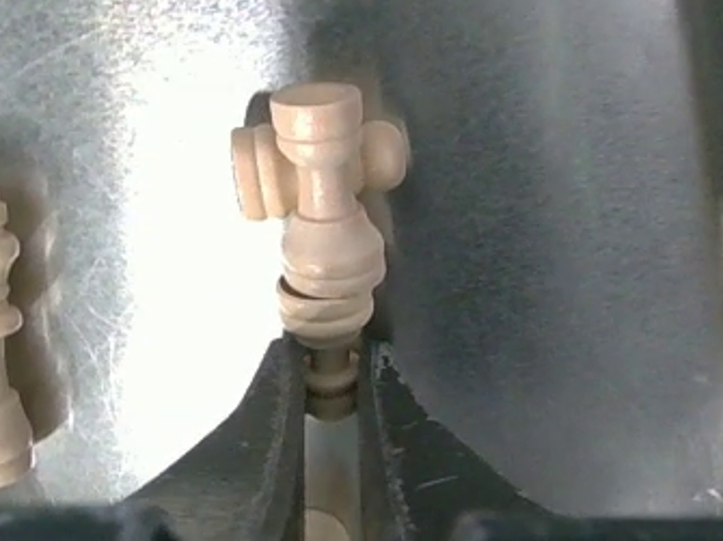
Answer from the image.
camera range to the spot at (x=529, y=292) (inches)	6
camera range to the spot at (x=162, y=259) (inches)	6
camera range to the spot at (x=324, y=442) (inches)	6
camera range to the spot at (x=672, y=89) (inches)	5
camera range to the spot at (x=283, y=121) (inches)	5
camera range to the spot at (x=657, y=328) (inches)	6
